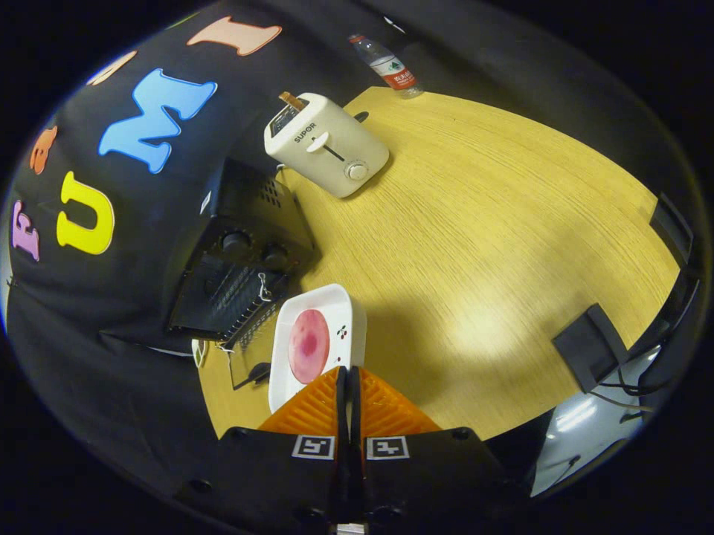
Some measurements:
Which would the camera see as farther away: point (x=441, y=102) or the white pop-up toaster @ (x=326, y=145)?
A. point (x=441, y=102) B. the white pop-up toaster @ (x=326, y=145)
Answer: A.
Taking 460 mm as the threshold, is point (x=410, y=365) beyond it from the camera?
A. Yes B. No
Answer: B.
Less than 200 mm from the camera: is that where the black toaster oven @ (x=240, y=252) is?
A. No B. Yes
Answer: A.
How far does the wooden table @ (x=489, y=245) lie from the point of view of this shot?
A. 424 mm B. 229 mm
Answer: B.
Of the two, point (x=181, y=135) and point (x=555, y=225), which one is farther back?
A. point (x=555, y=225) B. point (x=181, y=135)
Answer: B.
